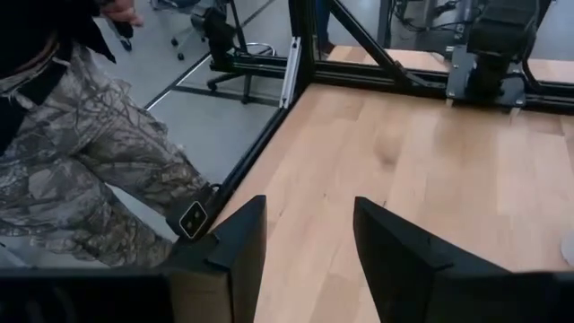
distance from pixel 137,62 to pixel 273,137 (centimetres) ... 290.0
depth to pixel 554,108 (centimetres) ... 49.8
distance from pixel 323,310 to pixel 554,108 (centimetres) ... 52.4
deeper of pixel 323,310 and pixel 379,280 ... pixel 323,310
